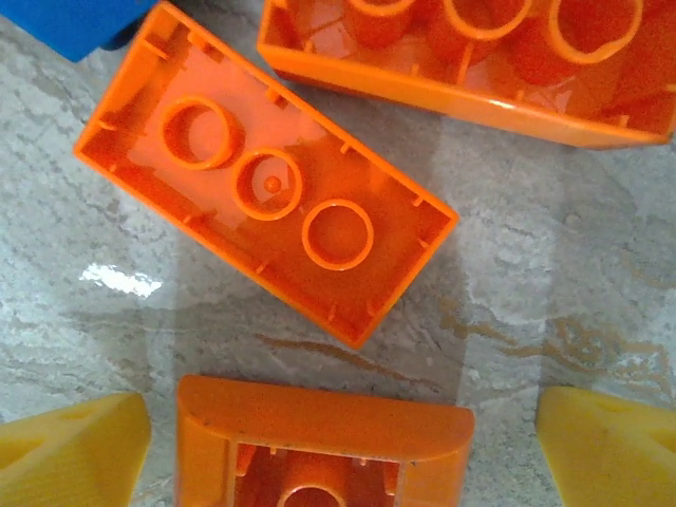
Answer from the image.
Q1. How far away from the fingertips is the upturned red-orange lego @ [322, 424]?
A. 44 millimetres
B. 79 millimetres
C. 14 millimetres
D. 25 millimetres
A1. C. 14 millimetres

